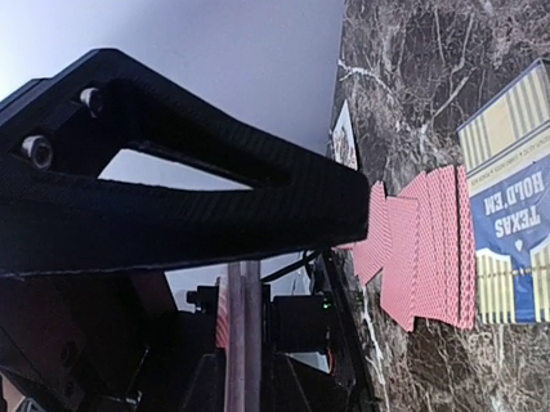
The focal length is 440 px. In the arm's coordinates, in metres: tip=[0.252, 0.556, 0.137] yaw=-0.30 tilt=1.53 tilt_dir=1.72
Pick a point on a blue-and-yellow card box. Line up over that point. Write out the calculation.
Blue-and-yellow card box: pixel (541, 210)
Where the gripper would land: (243, 371)
Gap right in the image ≈ 0.000 m
Gap up in the image ≈ 0.045 m
Image right, in the arm's axes = (cos(yaw), sin(yaw)) = (cos(-0.30), sin(-0.30)) = (0.955, -0.296)
Image up, in the arm's axes = (-sin(yaw), cos(yaw)) = (0.296, 0.955)
Move = gap right · image right + gap up · image up = 0.000 · (0.955, -0.296) + 0.045 · (0.296, 0.955) = (0.013, 0.043) m
New position = tip + move = (0.252, 0.556) + (0.013, 0.043) = (0.265, 0.599) m
Length of the move = √(0.013² + 0.043²) = 0.045 m
Lined up before the move (within 0.02 m)? 0.045 ≥ 0.02, so no
